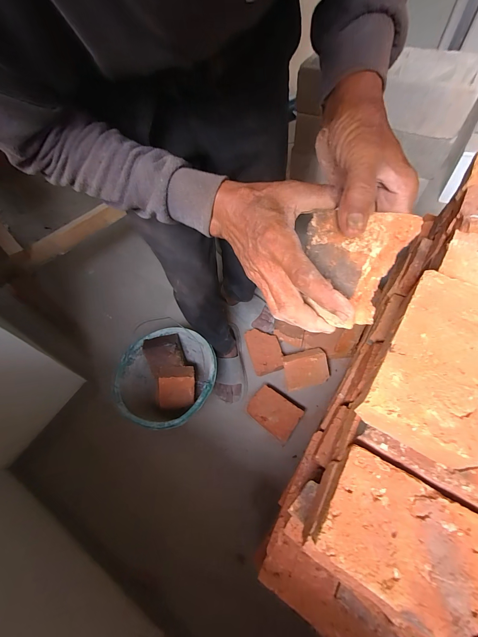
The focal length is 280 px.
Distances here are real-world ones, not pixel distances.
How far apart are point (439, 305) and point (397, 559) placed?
0.243 meters

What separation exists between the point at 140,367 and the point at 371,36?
80.9 cm

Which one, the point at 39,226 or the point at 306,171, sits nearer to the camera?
the point at 306,171

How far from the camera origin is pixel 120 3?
180mm

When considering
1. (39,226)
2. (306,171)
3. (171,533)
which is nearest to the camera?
(171,533)

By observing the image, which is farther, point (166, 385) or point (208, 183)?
point (166, 385)

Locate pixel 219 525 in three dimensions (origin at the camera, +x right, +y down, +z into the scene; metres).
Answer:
(-0.049, 0.512, 0.688)

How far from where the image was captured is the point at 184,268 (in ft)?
1.637

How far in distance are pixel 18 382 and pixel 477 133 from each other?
1.703 m

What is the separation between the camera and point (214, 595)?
0.597 metres

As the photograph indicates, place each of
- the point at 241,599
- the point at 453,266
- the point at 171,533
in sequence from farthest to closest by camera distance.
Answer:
the point at 171,533 > the point at 241,599 > the point at 453,266

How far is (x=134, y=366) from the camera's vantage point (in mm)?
799

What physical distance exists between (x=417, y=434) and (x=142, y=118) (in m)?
0.442

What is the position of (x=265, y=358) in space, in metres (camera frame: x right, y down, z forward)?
(0.083, 0.126, 0.867)

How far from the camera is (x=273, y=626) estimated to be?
22.10 inches

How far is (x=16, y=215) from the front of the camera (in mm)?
1230

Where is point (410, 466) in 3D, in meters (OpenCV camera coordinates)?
(0.170, 0.146, 0.275)

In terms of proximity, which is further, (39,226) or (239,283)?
(39,226)

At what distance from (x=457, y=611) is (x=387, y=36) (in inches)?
18.45

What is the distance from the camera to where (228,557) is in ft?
2.122

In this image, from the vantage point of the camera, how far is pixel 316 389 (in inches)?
33.54

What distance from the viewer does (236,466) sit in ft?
2.530

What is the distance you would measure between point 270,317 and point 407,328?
0.677 m
